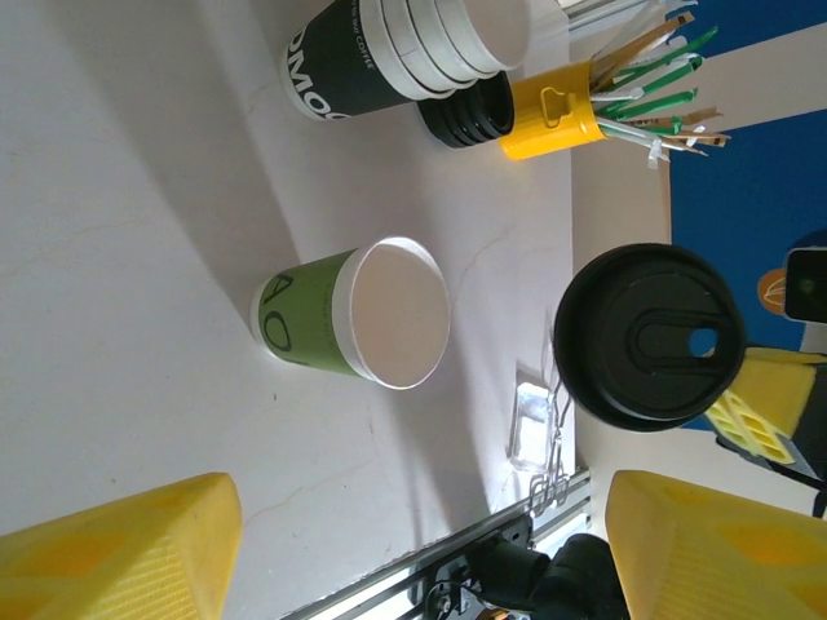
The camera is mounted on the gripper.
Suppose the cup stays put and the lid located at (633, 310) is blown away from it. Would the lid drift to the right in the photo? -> Yes
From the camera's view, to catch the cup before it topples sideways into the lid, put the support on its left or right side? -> Right
